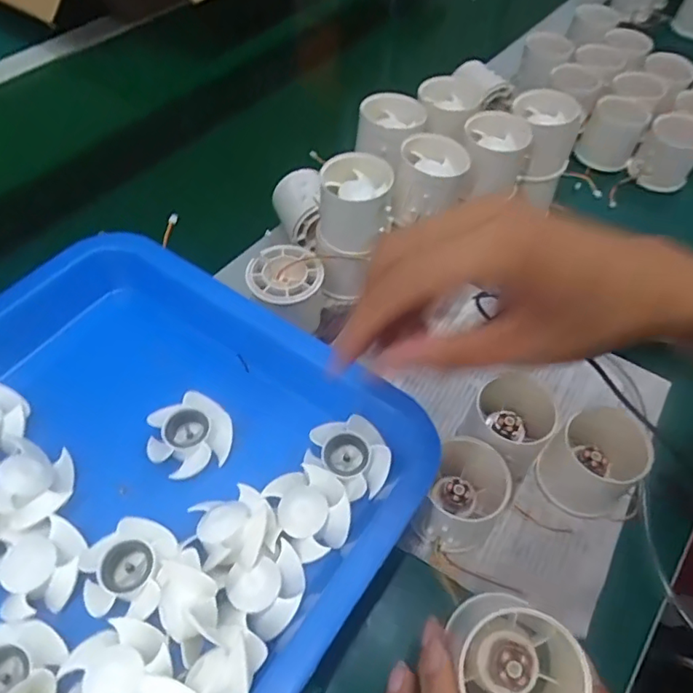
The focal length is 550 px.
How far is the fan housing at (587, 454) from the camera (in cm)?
35.1
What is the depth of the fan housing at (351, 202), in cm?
39.5
